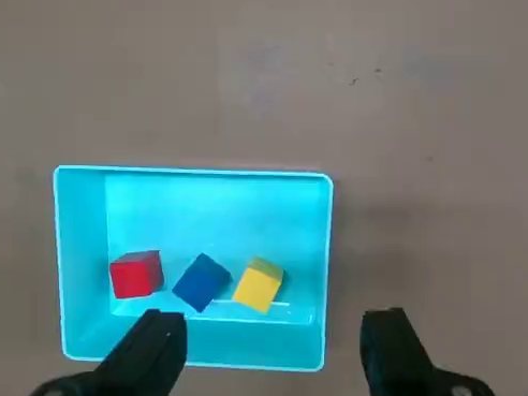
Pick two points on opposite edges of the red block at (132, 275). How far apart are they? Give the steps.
True size ≈ 6.4 cm
Edge pixels: (110, 279), (161, 271)
Size in pixels = √((161 - 110)² + (279 - 271)²) = 52 px
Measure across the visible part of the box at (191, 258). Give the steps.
True size ≈ 25.0 cm
Edge pixels: (188, 363), (194, 170)
Size in pixels = √((194 - 188)² + (363 - 170)²) = 193 px
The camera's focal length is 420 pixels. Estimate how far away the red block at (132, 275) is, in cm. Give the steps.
Depth = focal length · true size / size in pixels = 420 · 6.4 / 52 = 51.7 cm
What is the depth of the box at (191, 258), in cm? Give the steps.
Depth = focal length · true size / size in pixels = 420 · 25.0 / 193 = 54.4 cm
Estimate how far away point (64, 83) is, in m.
0.56
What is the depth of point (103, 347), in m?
0.54
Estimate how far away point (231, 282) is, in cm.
58.8
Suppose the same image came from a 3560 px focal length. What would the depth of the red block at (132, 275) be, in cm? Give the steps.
Depth = focal length · true size / size in pixels = 3560 · 6.4 / 52 = 438.2 cm
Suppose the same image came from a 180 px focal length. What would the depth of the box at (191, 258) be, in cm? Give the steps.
Depth = focal length · true size / size in pixels = 180 · 25.0 / 193 = 23.3 cm
